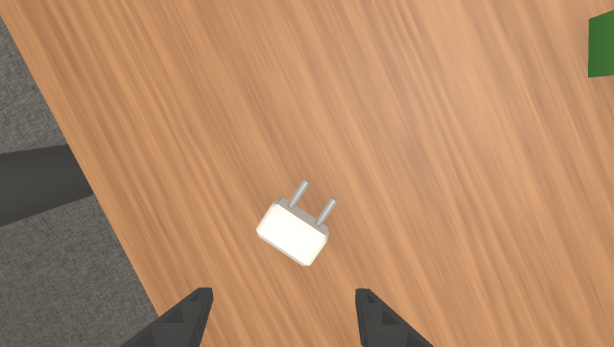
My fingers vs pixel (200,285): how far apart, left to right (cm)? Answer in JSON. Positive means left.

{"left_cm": 6.1}

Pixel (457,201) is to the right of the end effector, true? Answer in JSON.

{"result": true}

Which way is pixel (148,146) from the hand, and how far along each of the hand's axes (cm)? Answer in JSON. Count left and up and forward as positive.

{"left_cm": 9.1, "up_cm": 1.9, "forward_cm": 11.0}

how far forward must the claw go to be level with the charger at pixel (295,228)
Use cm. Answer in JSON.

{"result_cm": 6.4}

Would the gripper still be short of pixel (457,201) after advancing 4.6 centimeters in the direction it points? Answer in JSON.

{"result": true}

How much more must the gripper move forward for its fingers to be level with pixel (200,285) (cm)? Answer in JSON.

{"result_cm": 8.0}

